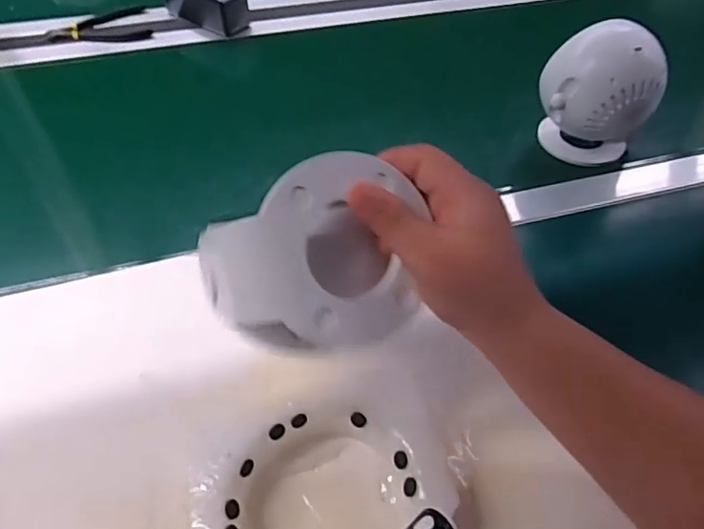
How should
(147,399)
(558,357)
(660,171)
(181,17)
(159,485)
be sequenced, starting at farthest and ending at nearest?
(660,171) > (181,17) > (147,399) > (159,485) > (558,357)

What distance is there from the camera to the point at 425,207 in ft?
0.884

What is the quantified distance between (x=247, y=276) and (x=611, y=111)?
1.365 ft

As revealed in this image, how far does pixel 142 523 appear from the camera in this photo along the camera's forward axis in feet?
1.099

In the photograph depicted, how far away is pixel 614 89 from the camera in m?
0.483

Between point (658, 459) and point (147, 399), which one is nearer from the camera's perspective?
point (658, 459)

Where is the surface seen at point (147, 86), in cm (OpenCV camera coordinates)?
(-32.2, -28.3, 84.4)

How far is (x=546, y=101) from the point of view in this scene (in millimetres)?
534

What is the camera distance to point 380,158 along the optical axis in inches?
10.52

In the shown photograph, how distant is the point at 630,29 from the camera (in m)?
0.487

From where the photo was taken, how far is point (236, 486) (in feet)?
1.051

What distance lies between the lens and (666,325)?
714 mm

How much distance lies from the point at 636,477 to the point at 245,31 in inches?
28.45

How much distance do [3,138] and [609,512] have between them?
895mm

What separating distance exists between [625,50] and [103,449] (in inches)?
21.25

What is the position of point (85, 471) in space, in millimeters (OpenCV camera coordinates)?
(-168, 130, 352)

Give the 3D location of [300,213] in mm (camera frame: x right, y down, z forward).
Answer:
(-23, -23, 242)

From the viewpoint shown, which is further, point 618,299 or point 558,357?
point 618,299

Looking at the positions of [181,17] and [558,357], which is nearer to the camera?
[558,357]

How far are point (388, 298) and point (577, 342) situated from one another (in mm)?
109

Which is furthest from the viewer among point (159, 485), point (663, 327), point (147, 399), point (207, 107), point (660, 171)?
point (660, 171)

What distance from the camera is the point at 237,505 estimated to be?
1.026ft

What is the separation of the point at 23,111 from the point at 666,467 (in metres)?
0.897
